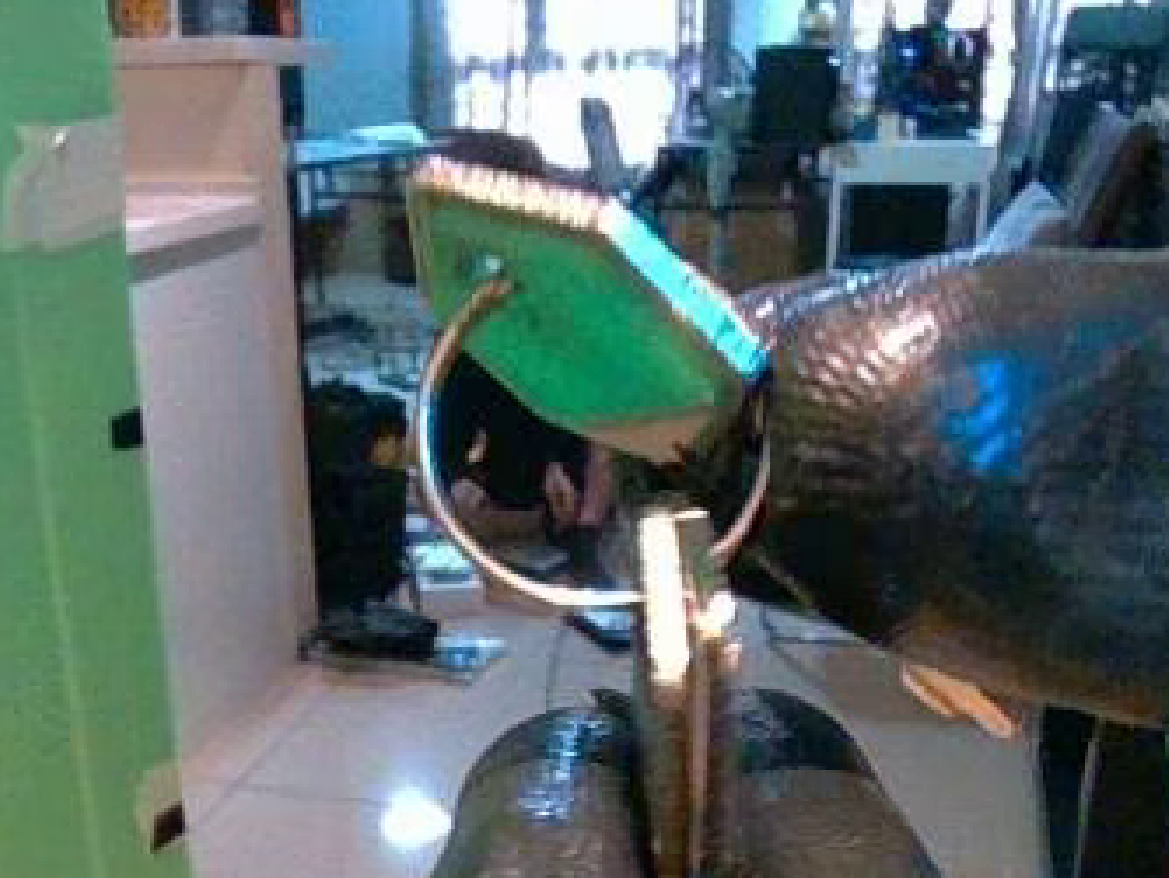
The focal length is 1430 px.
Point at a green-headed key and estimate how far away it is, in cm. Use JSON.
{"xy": [614, 341], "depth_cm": 7.7}
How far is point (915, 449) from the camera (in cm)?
7.6
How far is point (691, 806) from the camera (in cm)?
7.6
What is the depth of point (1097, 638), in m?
0.080
